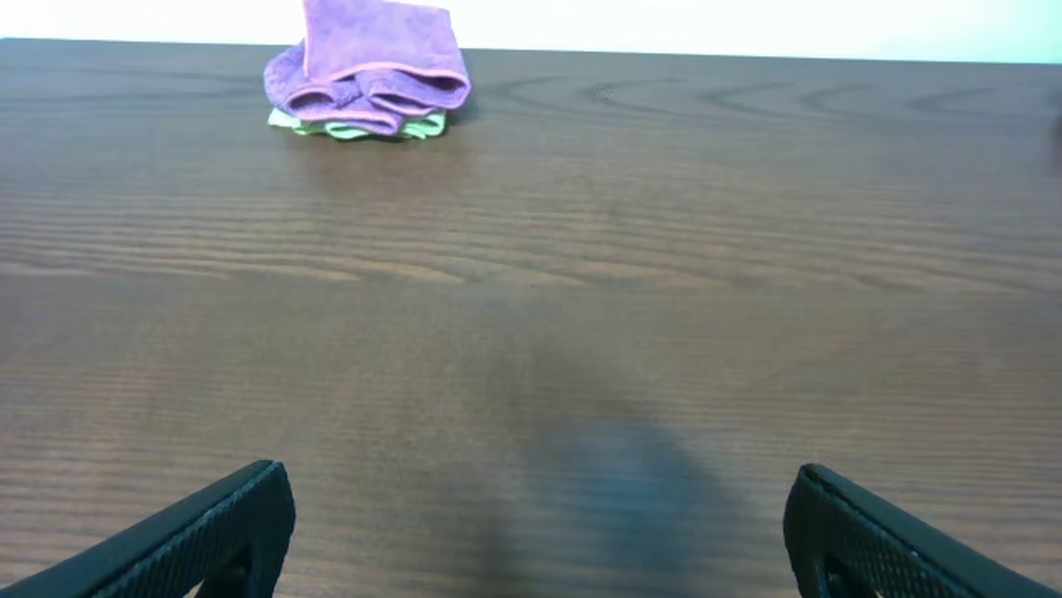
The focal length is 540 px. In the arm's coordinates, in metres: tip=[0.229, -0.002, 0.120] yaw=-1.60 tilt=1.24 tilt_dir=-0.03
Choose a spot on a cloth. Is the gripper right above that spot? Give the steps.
Cloth: at (374, 72)
Going straight down, the gripper lands: below the image
Gap right in the image: about -0.118 m
Gap up in the image: about 0.352 m
Image right, in the arm's axes = (cos(yaw), sin(yaw)) = (cos(-1.60), sin(-1.60)) = (-0.029, -1.000)
Image up, in the arm's axes = (-sin(yaw), cos(yaw)) = (1.000, -0.029)
Move = gap right * image right + gap up * image up = -0.118 * (-0.029, -1.000) + 0.352 * (1.000, -0.029) = (0.355, 0.108) m
New position = tip + move = (0.229, -0.002) + (0.355, 0.108) = (0.584, 0.106) m
Length of the move = sqrt(0.355^2 + 0.108^2) = 0.371 m
Lined up (within 0.02 m)? 0.371 >= 0.02, so no
